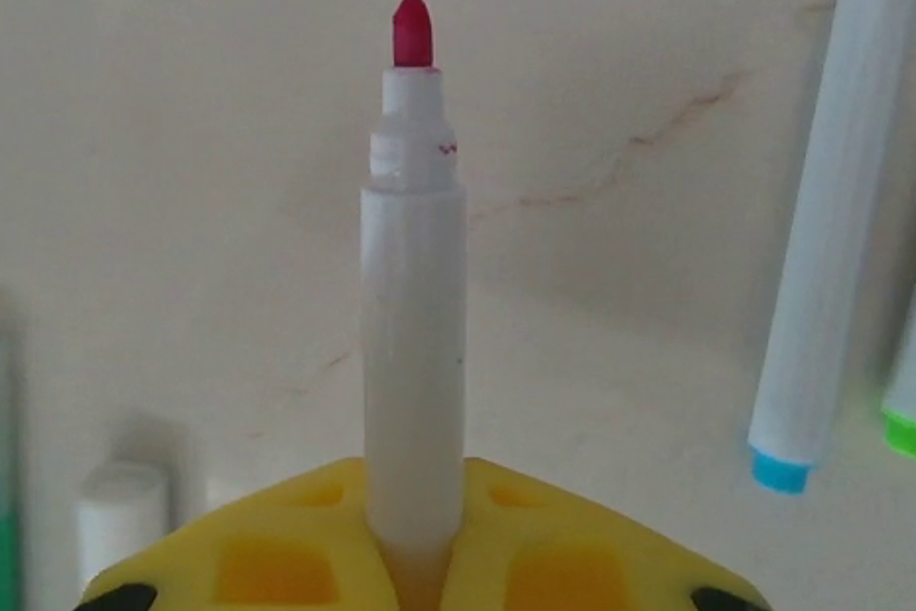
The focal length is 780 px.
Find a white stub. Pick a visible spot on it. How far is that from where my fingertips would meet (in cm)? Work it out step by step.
Where the fingertips would meet: pixel (421, 497), depth ≈ 9.4 cm
White stub: pixel (123, 517), depth ≈ 13.4 cm
Forward = object depth − fingertip depth = 13.4 − 9.4 = 4.0 cm
Right of the fingertips ≈ -5.1 cm
Down from the fingertips ≈ 1.8 cm
Total distance = √(forward² + right² + down²) = √(4.0² + (-5.1)² + 1.8²) = 6.7 cm
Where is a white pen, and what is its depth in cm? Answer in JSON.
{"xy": [414, 280], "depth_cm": 6.4}
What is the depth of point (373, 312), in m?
0.07
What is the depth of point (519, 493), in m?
0.08
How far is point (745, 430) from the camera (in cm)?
11.6
